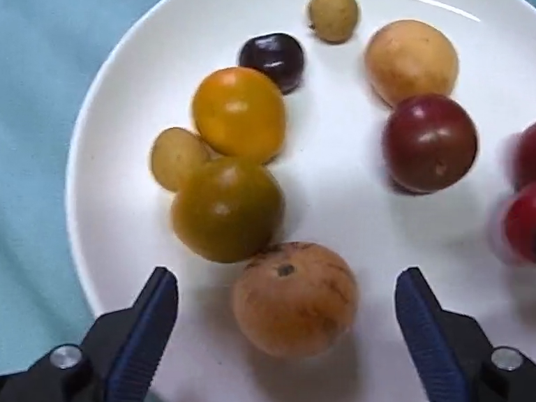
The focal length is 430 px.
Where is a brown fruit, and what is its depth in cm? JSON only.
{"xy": [296, 299], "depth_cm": 12.5}
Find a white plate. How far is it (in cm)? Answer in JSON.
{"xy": [530, 13], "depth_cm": 19.7}
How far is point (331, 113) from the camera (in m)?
0.199
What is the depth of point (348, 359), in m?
0.149
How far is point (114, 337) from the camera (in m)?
0.082
